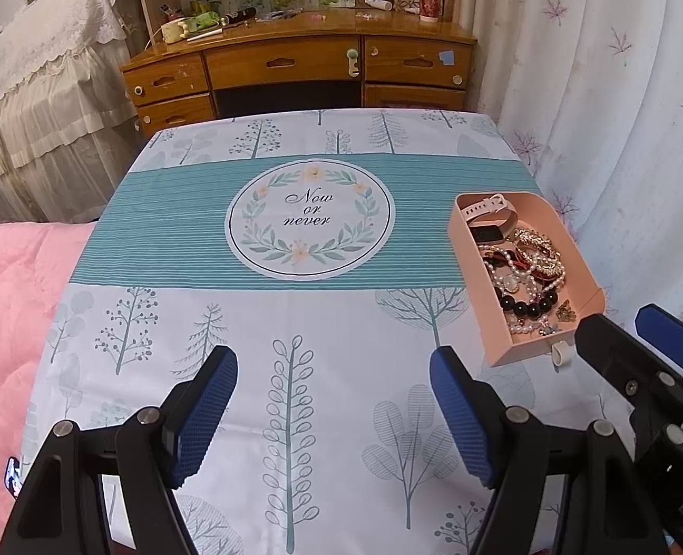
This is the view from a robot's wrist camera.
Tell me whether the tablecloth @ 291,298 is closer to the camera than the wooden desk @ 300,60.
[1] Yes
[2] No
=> 1
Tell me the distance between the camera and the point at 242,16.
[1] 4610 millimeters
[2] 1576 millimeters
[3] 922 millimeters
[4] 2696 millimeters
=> 3
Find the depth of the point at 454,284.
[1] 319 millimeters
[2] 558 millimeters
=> 1
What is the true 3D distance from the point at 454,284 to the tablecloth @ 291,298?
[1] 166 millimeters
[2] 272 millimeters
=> 1
